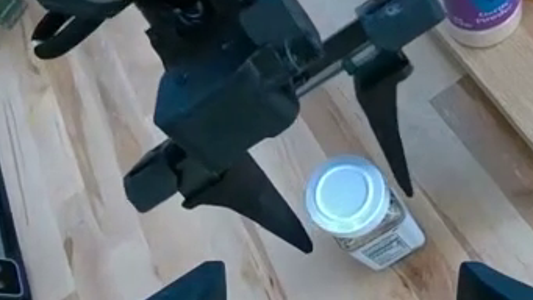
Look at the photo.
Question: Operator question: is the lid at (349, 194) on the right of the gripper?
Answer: Yes.

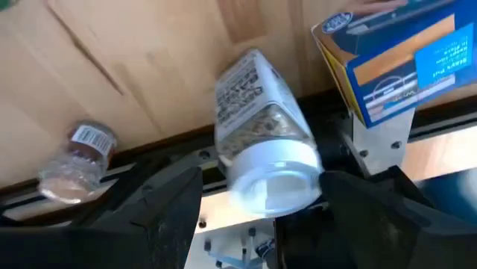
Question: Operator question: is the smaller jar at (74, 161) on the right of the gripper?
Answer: No.

